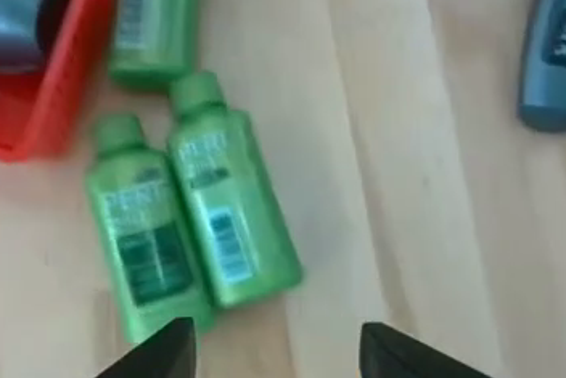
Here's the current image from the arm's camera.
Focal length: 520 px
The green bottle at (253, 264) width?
I'd put it at 3.6 centimeters.

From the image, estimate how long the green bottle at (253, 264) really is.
around 9.9 centimeters

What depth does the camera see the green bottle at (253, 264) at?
Estimated at 21.4 centimeters.

